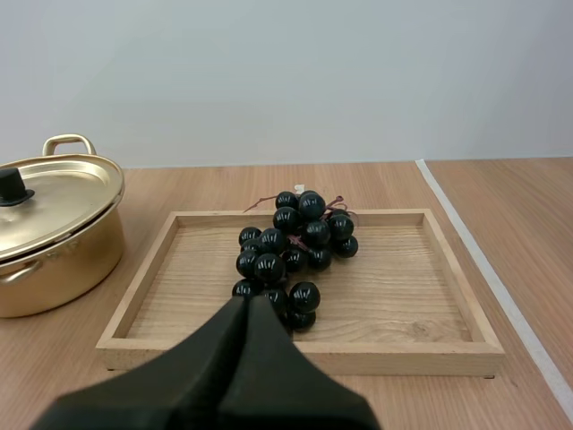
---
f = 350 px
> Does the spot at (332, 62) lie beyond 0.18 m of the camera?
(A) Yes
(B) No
A
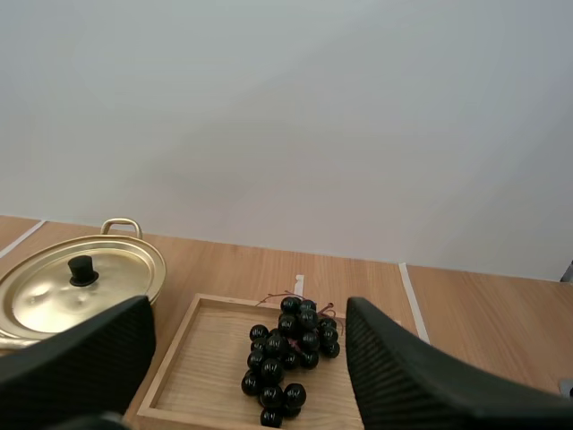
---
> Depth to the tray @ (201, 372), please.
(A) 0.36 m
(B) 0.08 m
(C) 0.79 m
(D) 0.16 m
A
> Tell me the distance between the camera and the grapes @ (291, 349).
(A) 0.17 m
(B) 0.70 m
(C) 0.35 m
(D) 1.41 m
C
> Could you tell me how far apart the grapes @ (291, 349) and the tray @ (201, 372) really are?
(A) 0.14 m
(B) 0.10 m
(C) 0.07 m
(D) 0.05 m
B
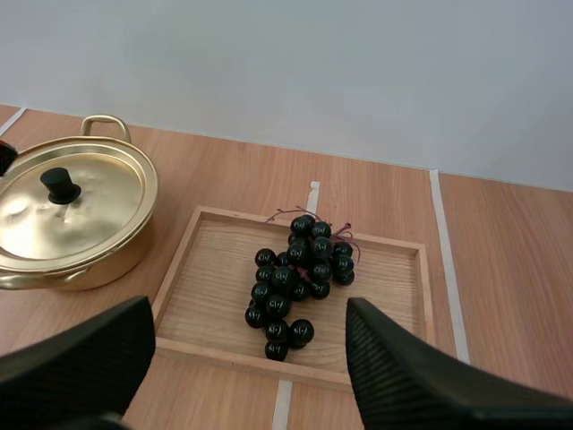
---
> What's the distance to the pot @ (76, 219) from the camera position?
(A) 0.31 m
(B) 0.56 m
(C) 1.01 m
A
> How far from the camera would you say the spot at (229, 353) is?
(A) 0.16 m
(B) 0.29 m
B
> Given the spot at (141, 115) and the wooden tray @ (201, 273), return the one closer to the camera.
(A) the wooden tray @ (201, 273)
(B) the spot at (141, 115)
A
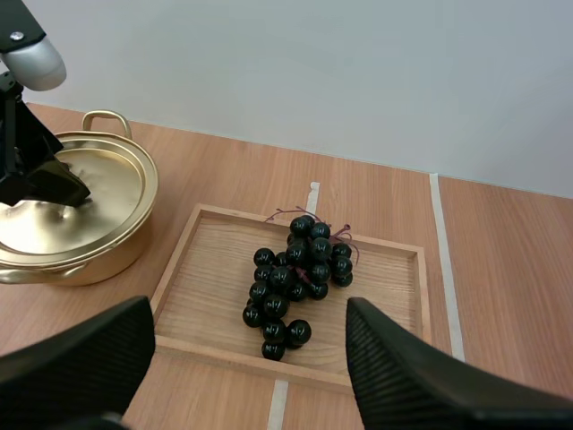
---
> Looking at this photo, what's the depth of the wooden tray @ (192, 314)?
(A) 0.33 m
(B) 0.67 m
A
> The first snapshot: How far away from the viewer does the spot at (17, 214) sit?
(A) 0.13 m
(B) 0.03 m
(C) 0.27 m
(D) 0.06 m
C
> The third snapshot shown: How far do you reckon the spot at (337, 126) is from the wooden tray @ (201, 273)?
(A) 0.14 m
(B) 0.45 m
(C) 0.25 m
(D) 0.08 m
C
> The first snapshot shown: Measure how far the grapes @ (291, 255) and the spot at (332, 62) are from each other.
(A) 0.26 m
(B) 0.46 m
A
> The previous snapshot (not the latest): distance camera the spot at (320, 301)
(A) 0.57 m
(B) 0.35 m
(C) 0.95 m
B
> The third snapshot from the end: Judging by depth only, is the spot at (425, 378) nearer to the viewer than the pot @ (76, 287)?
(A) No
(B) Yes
B
